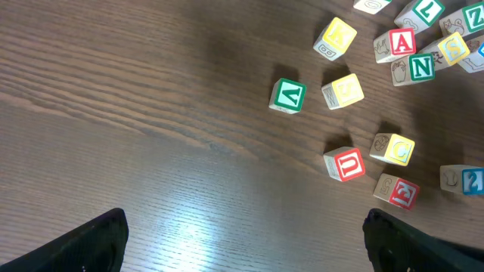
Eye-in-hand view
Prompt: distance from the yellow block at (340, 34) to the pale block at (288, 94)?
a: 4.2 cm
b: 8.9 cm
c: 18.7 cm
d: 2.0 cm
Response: b

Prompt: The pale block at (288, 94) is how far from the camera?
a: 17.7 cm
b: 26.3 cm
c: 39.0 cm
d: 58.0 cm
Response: b

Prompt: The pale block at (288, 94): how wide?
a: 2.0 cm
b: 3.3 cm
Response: b

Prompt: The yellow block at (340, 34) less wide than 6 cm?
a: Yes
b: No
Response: a

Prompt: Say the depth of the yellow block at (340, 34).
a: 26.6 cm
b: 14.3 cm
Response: a

